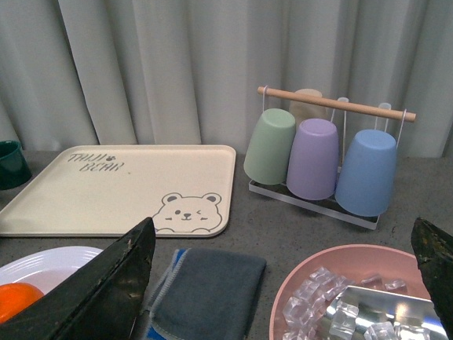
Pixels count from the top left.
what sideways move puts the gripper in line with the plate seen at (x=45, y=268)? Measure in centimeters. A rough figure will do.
Close to 28 centimeters to the left.
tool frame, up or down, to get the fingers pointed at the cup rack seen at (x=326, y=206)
Move down.
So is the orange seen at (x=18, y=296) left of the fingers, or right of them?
Easy: left.
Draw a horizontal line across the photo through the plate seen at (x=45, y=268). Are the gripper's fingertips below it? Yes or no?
No.
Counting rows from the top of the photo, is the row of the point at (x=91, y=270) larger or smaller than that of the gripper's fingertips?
The row number is larger for the point at (x=91, y=270).
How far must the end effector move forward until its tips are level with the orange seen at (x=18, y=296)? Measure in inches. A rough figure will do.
Estimated 6 inches.
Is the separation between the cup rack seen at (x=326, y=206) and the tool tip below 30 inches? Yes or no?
Yes.
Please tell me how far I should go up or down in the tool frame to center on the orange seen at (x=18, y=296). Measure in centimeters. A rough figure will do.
Go 24 centimeters down.
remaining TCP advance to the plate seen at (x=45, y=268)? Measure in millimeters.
Still 201 millimeters.
